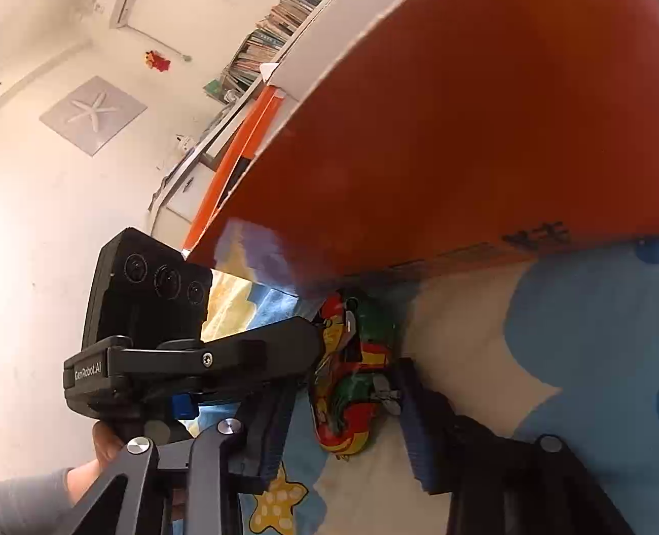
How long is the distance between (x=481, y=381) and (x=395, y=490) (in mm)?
46

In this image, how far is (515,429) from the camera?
2.48 inches

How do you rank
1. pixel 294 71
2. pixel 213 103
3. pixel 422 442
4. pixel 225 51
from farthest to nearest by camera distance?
pixel 213 103, pixel 225 51, pixel 294 71, pixel 422 442

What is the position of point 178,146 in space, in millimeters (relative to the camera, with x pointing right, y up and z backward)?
(-992, 802, -1766)

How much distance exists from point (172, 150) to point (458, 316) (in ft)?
7.000

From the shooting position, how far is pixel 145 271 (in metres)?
0.176

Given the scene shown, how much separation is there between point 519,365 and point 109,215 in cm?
186.1

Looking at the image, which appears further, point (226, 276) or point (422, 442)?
point (226, 276)

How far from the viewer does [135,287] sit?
0.167 metres

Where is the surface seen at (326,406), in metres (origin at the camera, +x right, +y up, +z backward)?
(-0.002, -0.053, -0.110)

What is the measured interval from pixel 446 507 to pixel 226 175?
0.755 feet

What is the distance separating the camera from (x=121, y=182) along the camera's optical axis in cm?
148.5

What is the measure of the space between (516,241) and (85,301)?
5.578 feet

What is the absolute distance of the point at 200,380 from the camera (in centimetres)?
10.5

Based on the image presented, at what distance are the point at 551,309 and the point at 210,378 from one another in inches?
4.62

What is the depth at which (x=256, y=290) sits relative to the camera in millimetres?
288

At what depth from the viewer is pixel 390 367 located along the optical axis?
108mm

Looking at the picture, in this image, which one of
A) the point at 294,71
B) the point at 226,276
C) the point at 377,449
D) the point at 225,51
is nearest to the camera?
the point at 377,449

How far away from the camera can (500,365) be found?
78 mm

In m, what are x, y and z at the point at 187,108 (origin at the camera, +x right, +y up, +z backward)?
(-1.053, 1.186, -1.911)

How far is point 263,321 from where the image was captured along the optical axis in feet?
0.784

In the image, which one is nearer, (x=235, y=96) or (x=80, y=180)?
(x=80, y=180)

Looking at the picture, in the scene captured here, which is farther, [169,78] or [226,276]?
[169,78]
